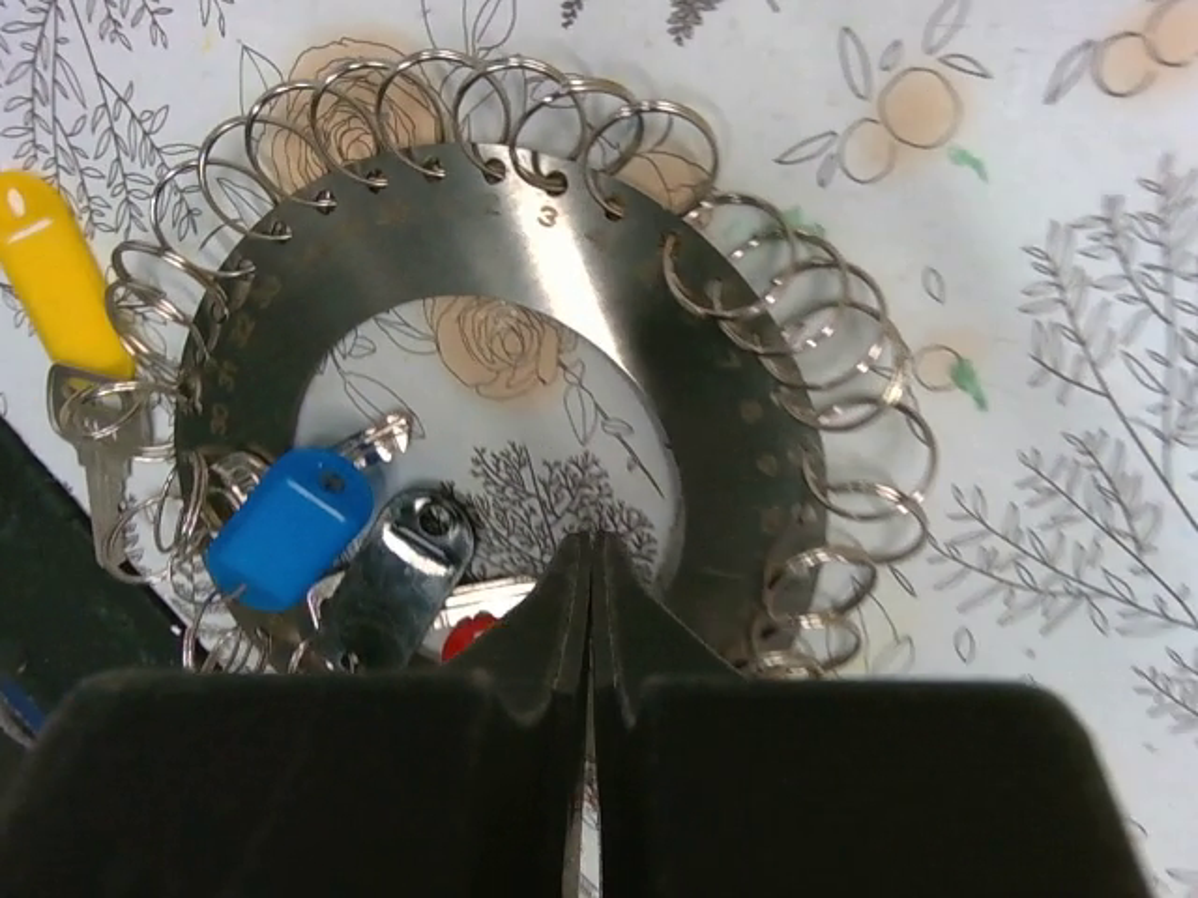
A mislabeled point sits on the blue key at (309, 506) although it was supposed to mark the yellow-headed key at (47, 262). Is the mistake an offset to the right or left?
Right
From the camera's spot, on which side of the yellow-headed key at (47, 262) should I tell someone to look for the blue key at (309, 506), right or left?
Right
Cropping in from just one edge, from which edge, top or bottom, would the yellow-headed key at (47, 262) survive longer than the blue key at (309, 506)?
Bottom
